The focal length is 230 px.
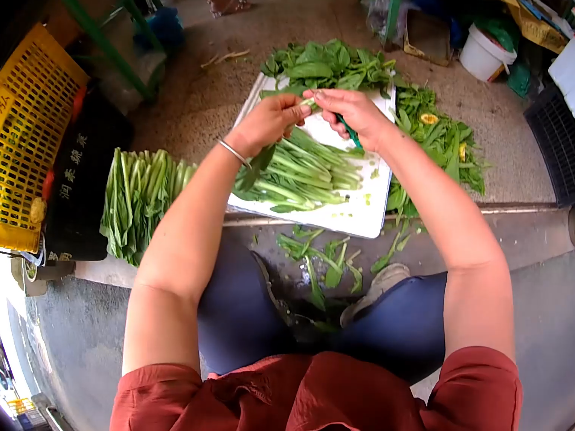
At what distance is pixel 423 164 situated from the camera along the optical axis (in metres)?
0.243

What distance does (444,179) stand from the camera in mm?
229

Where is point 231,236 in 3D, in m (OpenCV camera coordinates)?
(-0.179, 0.067, 0.726)

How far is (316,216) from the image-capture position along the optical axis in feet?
1.714

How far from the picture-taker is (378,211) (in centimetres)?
49.7

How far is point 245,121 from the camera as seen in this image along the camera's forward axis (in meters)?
0.278

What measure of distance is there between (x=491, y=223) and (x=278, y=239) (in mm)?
777

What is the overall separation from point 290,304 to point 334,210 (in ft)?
1.237

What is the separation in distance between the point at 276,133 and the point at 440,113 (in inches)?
24.86

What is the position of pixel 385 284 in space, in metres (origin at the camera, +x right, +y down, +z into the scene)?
(0.260, 0.185, 0.560)

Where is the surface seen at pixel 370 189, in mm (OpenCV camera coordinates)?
(191, -61, 515)

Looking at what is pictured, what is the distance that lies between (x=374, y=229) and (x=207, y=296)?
36.7 cm

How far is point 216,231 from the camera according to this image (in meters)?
0.269

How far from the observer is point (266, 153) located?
13.72 inches

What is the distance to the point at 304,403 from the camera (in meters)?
0.167

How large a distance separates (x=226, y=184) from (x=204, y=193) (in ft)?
0.105

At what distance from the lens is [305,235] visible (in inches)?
26.68
